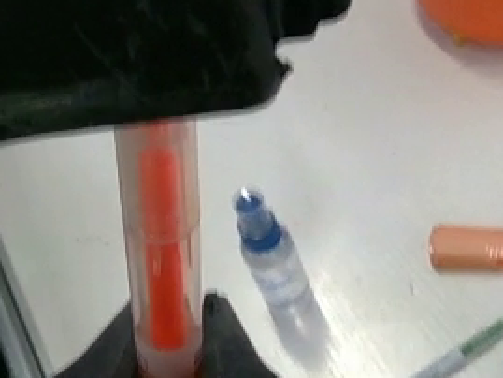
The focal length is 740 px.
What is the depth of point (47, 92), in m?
0.08
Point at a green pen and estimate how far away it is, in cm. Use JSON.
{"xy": [483, 341], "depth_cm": 44.5}
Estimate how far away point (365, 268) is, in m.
0.49
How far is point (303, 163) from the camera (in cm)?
54.5
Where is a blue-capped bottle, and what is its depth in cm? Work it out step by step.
Location: (268, 247)
Opposite edges: (243, 258), (288, 235)
Apparent size = √((288 − 243)² + (258 − 235)²) = 51 px
Real size ≈ 2.9 cm
Depth = focal length × real size / apparent size = 740 × 2.9 / 51 = 42.1 cm
